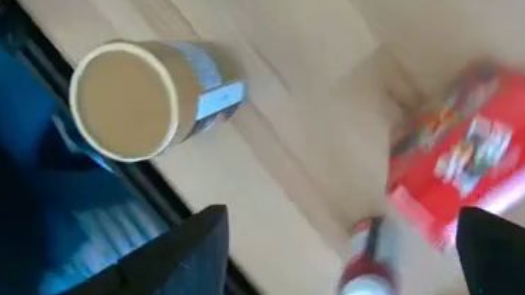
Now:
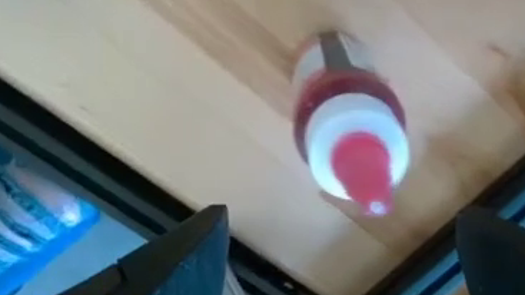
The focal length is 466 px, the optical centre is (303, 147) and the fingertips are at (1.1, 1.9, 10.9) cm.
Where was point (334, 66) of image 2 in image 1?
[367, 254]
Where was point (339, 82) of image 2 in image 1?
[367, 268]
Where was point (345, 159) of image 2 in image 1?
out of view
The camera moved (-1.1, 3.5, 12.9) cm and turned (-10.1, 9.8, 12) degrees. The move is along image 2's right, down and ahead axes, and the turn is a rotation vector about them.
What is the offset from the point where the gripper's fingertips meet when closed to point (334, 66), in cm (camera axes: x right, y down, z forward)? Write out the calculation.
Match in image 1: (367, 254)
Lens distortion: small
Without the rotation = (367, 254) rotated by (10.1, -9.8, -12) degrees = (298, 163)
Shift in y = 163 - 66 = 97 px
Pixels from centre = 163 - 147 = 16 px
Depth = (focal length × move down - pixels from centre × move ahead) / shift = (466 × 3.5 - 16 × 12.9) / 97 = (1631 - 206.4) / 97 = 1424.6 / 97 = 14.7 cm
Right of the camera = (x - centre x) × depth / focal length = (334 - 303) × 14.7 / 466 = 1.0 cm
Down from the camera = (y - centre y) × depth / focal length = (66 - 147) × 14.7 / 466 = -2.6 cm
Offset = (right, down, depth) - fingertips = (1.0, -2.6, 14.7) - (1.1, 1.9, 10.9) = (-0.1, -4.5, 3.8) cm
Would the fingertips close on that exact spot? no
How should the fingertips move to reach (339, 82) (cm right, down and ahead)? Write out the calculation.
Match in image 1: (367, 268)
Lens distortion: small
Without the rotation = (367, 268) rotated by (10.1, -9.8, -12) degrees = (301, 176)
Shift in y = 176 - 82 = 94 px
Pixels from centre = 176 - 147 = 29 px
Depth = (focal length × move down - pixels from centre × move ahead) / shift = (466 × 3.5 - 29 × 12.9) / 94 = (1631 - 374.1) / 94 = 1256.9 / 94 = 13.4 cm
Right of the camera = (x - centre x) × depth / focal length = (339 - 303) × 13.4 / 466 = 1.0 cm
Down from the camera = (y - centre y) × depth / focal length = (82 - 147) × 13.4 / 466 = -1.9 cm
Offset = (right, down, depth) - fingertips = (1.0, -1.9, 13.4) - (1.1, 1.9, 10.9) = (-0.1, -3.8, 2.5) cm
Would the fingertips close on that exact spot? no
